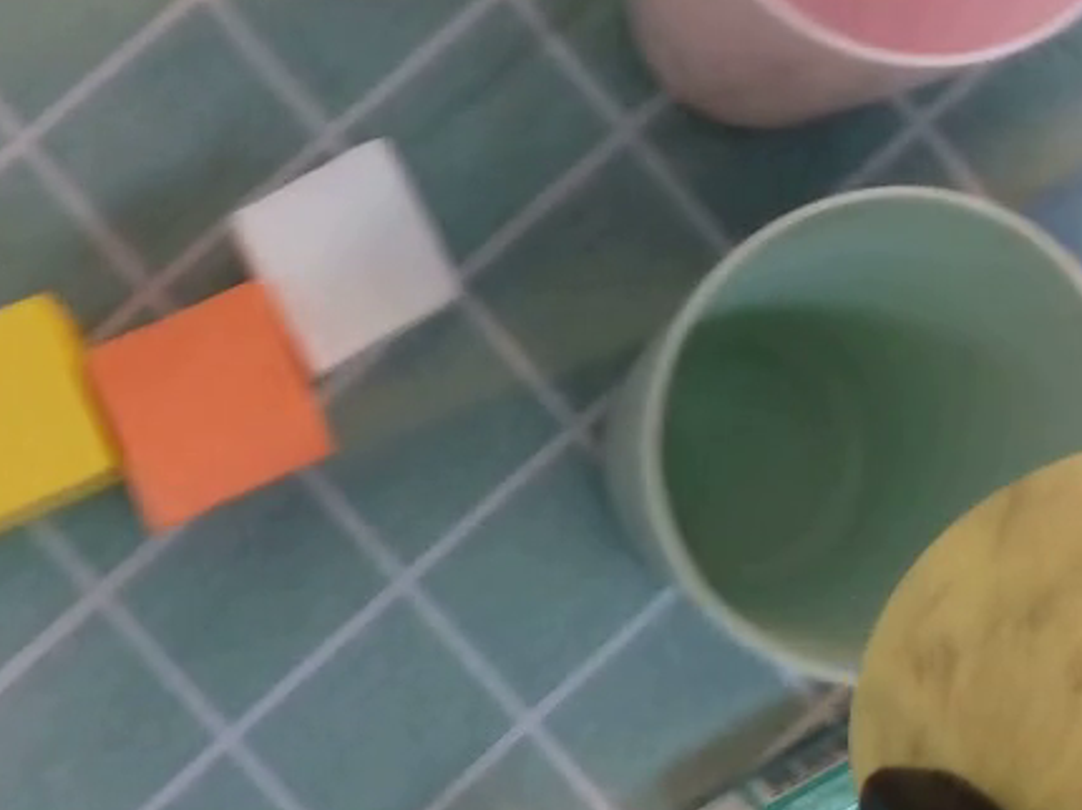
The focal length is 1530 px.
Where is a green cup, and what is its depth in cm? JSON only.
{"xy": [899, 348], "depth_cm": 29.2}
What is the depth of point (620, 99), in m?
0.32
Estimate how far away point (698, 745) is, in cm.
32.0
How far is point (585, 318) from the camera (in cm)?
32.1
